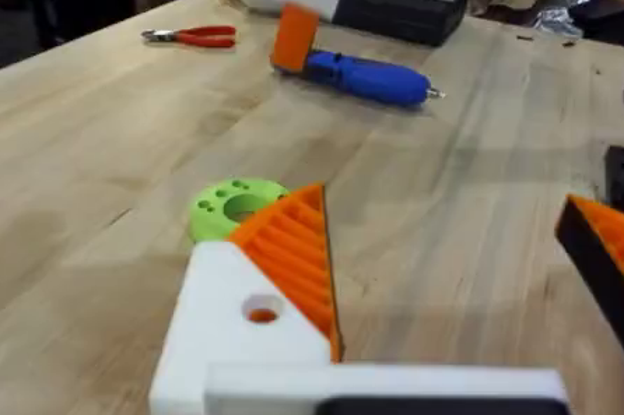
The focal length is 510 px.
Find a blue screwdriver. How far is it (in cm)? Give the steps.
Location: (384, 83)
Endpoints: (369, 99), (377, 62)
Size in the image = sqrt((377 - 369)^2 + (99 - 62)^2) = 38 px
Real size: about 4.4 cm
Depth = focal length * real size / size in the image = 510 * 4.4 / 38 = 59.1 cm
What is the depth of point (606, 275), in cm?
16.8
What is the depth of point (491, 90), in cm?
68.1
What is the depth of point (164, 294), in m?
0.360
